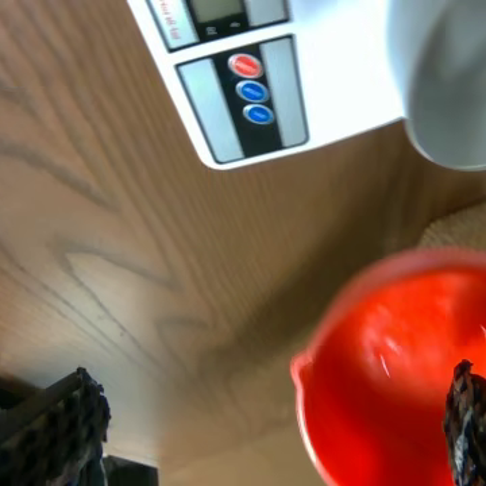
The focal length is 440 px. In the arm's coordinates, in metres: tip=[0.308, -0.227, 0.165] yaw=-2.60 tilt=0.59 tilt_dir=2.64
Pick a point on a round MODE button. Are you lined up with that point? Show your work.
Round MODE button: pixel (243, 65)
Going straight down, the gripper lands at: (153, 27)
Error right in the image: about 0.036 m
Error up in the image: about -0.022 m
Image right, in the arm's axes = (cos(yaw), sin(yaw)) = (cos(-2.60), sin(-2.60)) = (-0.857, -0.516)
Image up, in the arm's axes = (-sin(yaw), cos(yaw)) = (0.516, -0.857)
Move = error right * image right + error up * image up = 0.036 * (-0.857, -0.516) + (-0.022) * (0.516, -0.857) = (-0.042, 0.000) m
Target = tip + move = (0.308, -0.227) + (-0.042, 0.000) = (0.266, -0.227) m
Length of the move = sqrt((-0.042)^2 + 0.000^2) = 0.042 m
Lined up (within 0.02 m)? 0.042 >= 0.02, so no
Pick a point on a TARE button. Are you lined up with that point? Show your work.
TARE button: pixel (253, 92)
Going straight down, the gripper lands at: (153, 27)
Error right in the image: about 0.040 m
Error up in the image: about -0.037 m
Image right, in the arm's axes = (cos(yaw), sin(yaw)) = (cos(-2.60), sin(-2.60)) = (-0.857, -0.516)
Image up, in the arm's axes = (-sin(yaw), cos(yaw)) = (0.516, -0.857)
Move = error right * image right + error up * image up = 0.040 * (-0.857, -0.516) + (-0.037) * (0.516, -0.857) = (-0.053, 0.011) m
Target = tip + move = (0.308, -0.227) + (-0.053, 0.011) = (0.255, -0.216) m
Length of the move = sqrt((-0.053)^2 + 0.011^2) = 0.054 m
Lined up (within 0.02 m)? 0.054 >= 0.02, so no
